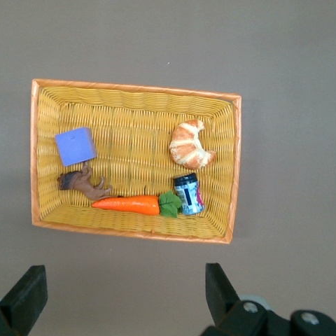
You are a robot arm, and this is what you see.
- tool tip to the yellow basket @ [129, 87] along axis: 0.353 metres
